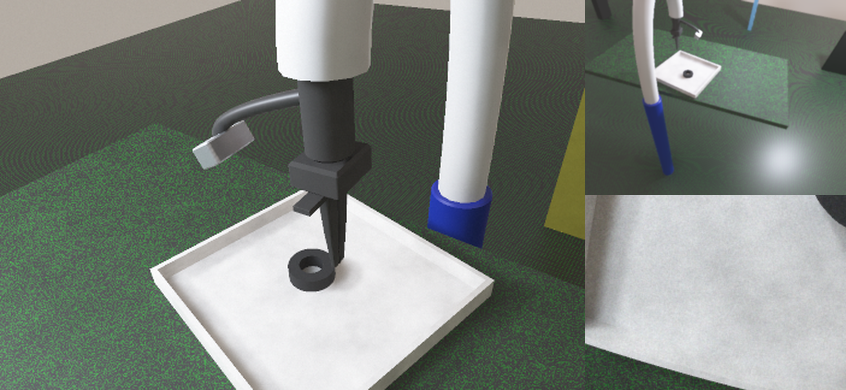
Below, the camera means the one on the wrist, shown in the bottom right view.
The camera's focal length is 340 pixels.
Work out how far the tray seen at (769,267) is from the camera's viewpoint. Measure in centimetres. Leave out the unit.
23.4

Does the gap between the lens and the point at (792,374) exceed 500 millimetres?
Nope.

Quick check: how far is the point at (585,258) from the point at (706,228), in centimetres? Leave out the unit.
9.2

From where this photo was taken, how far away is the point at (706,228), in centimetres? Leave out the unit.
22.4

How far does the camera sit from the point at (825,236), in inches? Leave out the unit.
8.7

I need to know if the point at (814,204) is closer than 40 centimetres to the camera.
Yep.

